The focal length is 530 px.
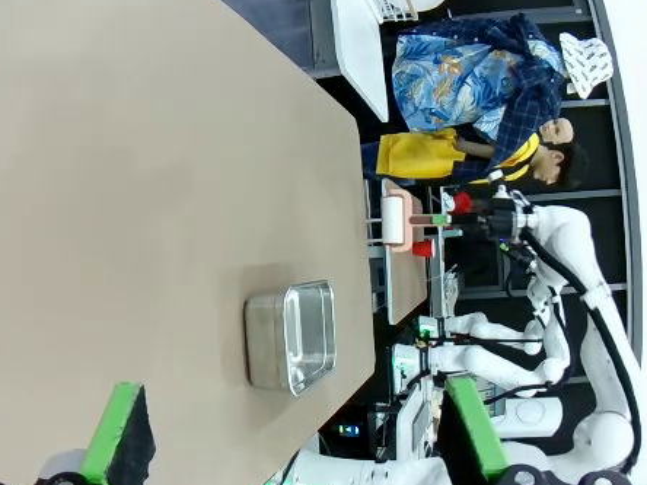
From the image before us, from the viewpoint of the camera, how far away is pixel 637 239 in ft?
12.913

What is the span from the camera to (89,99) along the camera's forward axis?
0.364 meters

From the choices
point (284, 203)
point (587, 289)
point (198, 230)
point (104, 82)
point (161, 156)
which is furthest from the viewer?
point (587, 289)

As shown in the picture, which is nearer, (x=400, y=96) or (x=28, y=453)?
(x=28, y=453)

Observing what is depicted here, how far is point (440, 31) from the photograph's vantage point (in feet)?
5.703

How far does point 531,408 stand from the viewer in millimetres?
3639

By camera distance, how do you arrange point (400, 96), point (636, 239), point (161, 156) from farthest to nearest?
point (636, 239) > point (400, 96) > point (161, 156)

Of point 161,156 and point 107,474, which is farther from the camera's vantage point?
point 161,156

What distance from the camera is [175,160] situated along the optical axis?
1.565ft

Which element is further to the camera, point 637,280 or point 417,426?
point 637,280

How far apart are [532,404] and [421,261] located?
1706mm

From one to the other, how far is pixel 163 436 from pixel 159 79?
1.057 ft

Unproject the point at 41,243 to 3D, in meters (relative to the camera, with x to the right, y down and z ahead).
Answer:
(-0.184, 0.001, 0.313)

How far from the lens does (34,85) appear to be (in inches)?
12.19

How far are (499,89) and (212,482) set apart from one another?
5.336 ft

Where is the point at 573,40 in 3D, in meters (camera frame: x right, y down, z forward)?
(0.954, -0.761, 1.753)

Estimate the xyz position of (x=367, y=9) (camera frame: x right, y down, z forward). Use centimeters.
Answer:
(14.8, -73.3, 155.8)

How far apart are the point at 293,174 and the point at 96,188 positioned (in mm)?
432

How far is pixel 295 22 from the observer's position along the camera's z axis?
119.27 inches

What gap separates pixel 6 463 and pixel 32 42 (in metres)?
0.278

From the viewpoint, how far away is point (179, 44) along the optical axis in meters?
0.492

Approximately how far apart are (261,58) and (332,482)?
2.679 feet

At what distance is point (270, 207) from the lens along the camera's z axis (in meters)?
0.689
